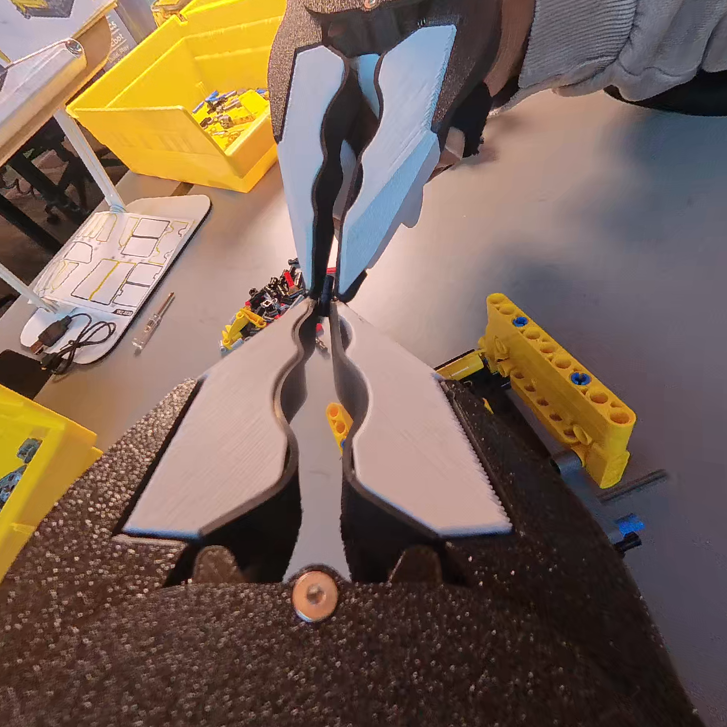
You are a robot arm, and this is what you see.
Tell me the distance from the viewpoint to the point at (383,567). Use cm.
18.6 centimetres

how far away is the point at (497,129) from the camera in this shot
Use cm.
33.3 centimetres

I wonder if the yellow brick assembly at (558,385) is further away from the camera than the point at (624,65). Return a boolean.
false

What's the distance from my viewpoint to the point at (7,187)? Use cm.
244.2 centimetres

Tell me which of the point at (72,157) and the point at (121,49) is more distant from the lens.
the point at (72,157)

